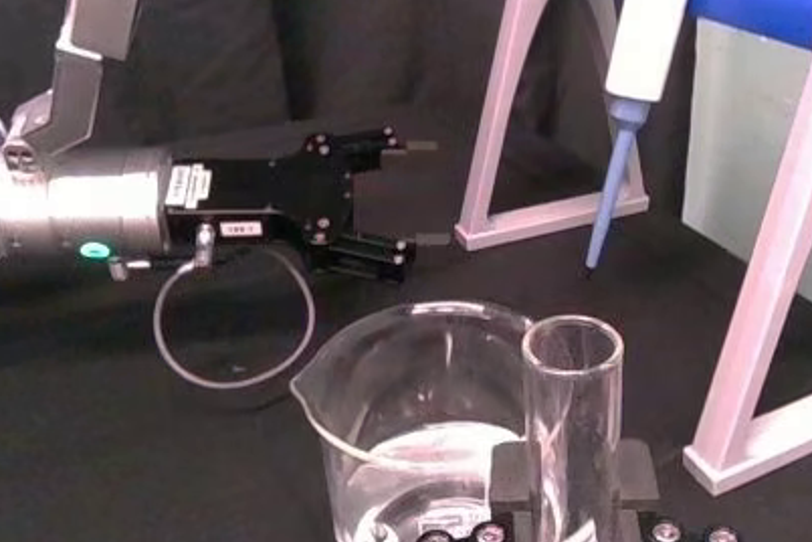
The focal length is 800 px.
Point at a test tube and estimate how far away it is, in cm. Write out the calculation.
Location: (572, 350)
Opposite edges: (530, 472), (615, 472)
Apparent size = 615 − 530 = 85 px
Real size ≈ 1.5 cm
Distance = focal length × real size / apparent size = 800 × 1.5 / 85 = 14.1 cm
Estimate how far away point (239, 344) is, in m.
0.498
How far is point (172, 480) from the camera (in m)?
0.399
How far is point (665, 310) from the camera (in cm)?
54.0
